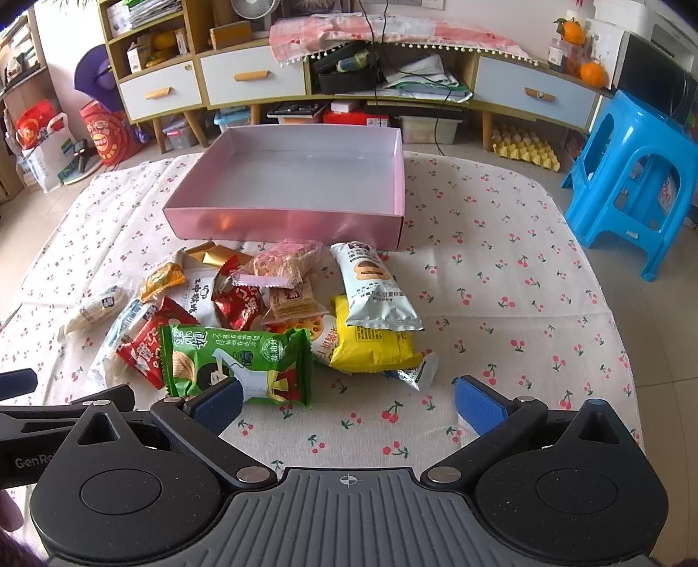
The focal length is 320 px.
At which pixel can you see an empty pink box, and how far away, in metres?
(284, 222), 0.296 metres

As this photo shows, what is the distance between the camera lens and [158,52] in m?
0.813

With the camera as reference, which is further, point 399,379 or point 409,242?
point 409,242

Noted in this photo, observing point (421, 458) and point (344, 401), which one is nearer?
point (421, 458)

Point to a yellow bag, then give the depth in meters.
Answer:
[371,347], 0.209 meters

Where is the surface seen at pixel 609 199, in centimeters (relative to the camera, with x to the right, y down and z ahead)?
(69.4, -27.0, 63.5)

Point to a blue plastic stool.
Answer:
(633, 182)

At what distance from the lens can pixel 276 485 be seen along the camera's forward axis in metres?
0.054

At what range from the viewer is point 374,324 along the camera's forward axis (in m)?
0.192

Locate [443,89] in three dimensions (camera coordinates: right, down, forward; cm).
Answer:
(28.9, -65.9, 82.8)

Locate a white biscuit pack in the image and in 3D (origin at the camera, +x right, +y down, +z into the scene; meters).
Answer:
(375,287), at (0.016, -0.008, 0.206)

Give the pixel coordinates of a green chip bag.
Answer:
(236,358)

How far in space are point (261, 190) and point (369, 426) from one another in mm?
299

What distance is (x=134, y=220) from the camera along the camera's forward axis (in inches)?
14.02

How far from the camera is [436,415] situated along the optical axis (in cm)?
21.9

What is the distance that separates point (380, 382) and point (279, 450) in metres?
0.088

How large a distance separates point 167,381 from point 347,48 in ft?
3.244

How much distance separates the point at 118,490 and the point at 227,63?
117.0 cm

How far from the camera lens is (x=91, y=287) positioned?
29.3 cm

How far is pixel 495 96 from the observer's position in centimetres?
83.0

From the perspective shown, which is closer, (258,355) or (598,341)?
(258,355)

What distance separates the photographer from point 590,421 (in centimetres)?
6.8
